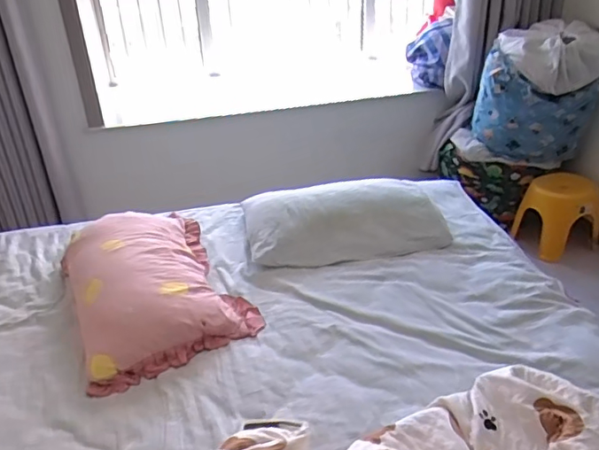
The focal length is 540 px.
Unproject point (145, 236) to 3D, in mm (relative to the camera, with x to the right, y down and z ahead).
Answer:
(-470, 37, 1641)

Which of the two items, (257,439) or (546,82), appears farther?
(546,82)

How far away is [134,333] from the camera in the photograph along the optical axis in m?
1.351

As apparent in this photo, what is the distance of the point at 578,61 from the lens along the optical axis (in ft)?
7.935

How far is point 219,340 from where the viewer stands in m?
1.414

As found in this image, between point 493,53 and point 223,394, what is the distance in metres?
2.146

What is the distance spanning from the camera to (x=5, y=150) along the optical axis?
2482mm

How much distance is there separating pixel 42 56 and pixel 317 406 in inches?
80.74

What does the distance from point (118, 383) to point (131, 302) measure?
20.5 cm

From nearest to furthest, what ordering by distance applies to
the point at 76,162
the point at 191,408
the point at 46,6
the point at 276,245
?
the point at 191,408 < the point at 276,245 < the point at 46,6 < the point at 76,162

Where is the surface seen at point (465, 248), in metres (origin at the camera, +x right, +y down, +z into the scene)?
(0.556, 0.079, 1.796)

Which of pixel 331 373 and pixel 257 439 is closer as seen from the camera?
pixel 257 439

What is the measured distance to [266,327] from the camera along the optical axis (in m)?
1.464

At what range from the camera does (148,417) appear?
121.0 centimetres

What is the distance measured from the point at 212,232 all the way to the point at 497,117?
1.665 m

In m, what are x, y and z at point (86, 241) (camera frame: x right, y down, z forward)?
(-0.654, 0.050, 1.644)

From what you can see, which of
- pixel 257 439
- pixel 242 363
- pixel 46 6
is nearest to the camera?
pixel 257 439

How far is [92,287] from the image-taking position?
56.07 inches

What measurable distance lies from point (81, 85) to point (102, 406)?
1817mm

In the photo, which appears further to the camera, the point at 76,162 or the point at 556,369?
the point at 76,162

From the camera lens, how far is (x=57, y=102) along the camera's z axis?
8.261ft

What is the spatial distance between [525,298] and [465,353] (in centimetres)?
31.5

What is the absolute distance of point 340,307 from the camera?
5.010 feet
